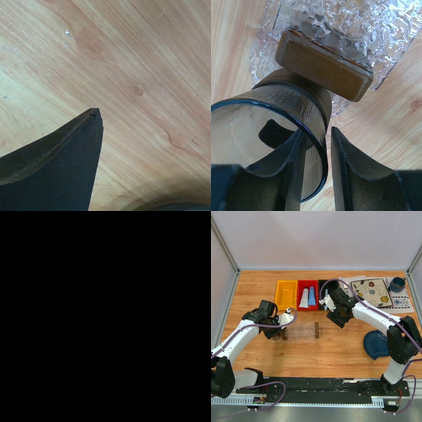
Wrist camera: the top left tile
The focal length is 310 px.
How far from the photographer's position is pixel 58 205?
95 mm

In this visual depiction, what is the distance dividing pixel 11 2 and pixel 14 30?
0.02 meters

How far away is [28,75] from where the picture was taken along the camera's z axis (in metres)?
0.21

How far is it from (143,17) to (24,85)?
8.7 cm

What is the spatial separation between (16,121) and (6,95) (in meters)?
0.02

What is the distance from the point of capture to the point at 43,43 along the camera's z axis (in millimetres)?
196

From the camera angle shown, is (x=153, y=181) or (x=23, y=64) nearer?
(x=23, y=64)

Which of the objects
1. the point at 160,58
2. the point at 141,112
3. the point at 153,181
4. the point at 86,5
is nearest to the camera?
the point at 86,5

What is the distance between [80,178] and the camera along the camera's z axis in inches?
4.56

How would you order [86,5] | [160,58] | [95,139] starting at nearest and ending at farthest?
[95,139], [86,5], [160,58]

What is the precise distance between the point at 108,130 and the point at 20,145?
0.06m

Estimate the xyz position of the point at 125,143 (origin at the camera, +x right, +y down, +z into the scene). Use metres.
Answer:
(0.017, 0.029, 0.247)

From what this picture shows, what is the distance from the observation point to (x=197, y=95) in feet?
0.75

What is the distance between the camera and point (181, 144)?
25.4 cm

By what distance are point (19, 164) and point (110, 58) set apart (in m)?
0.13

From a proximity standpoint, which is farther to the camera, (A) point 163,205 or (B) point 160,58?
(A) point 163,205

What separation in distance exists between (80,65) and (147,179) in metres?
0.12

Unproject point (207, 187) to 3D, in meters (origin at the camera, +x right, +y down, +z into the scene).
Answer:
(0.096, 0.078, 0.289)

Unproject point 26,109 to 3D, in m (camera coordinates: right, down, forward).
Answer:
(-0.050, 0.002, 0.222)

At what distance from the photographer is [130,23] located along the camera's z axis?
0.629 feet

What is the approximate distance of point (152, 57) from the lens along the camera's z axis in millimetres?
206

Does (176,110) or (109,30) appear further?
(176,110)

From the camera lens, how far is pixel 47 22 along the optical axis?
0.19m
